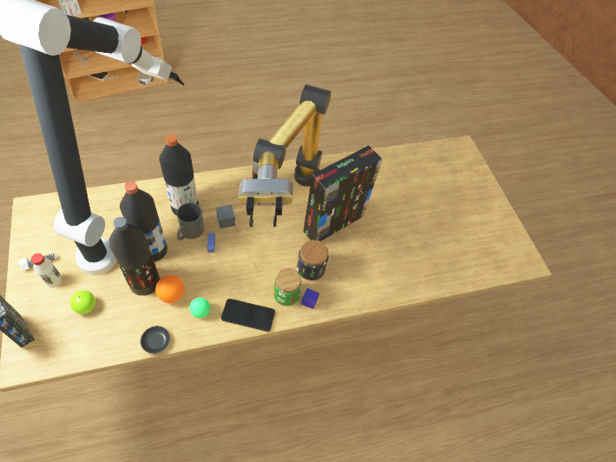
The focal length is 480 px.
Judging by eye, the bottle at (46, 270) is 1.27 m from the camera.
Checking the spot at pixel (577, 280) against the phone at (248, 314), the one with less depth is the phone at (248, 314).
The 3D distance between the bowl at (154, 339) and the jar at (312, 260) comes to 0.48 m.
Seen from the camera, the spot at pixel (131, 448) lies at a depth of 1.75 m.
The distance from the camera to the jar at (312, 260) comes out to 1.36 m.
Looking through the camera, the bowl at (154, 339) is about 1.29 m away.
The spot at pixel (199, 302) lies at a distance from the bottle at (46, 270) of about 0.42 m.
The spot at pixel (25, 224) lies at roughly 1.45 m from the camera.
